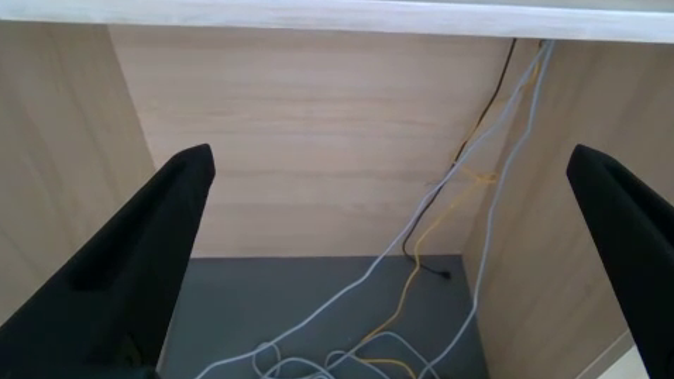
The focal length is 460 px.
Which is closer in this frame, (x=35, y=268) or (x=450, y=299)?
(x=35, y=268)

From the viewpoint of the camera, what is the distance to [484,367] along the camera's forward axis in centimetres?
104.8

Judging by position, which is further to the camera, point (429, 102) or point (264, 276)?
point (264, 276)

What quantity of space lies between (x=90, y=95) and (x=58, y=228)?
0.678 ft

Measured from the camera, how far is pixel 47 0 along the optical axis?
0.822ft

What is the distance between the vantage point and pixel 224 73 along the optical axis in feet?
2.625

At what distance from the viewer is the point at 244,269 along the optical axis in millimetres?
1173

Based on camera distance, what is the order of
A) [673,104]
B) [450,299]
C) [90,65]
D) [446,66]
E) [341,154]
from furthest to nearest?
[450,299] > [341,154] > [446,66] > [90,65] > [673,104]

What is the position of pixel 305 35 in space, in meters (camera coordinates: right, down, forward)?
(-0.052, -0.248, 0.753)

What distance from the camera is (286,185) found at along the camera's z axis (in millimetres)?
1013

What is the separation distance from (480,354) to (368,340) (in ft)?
0.849

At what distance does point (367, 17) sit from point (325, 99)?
0.594 meters

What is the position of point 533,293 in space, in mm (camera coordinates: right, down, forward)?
(357, 191, 833)

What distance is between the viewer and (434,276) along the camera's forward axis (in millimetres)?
1164

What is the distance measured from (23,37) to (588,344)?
84.8cm

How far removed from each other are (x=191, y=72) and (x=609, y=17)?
683 millimetres

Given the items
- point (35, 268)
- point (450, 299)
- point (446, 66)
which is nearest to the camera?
point (35, 268)

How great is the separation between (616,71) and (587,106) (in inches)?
2.95

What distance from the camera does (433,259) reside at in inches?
47.16

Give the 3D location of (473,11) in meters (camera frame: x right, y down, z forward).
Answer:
(0.075, -0.098, 0.251)

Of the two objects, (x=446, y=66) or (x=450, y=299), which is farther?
(x=450, y=299)

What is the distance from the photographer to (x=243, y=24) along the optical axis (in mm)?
259

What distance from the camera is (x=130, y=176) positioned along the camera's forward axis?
84.4 cm
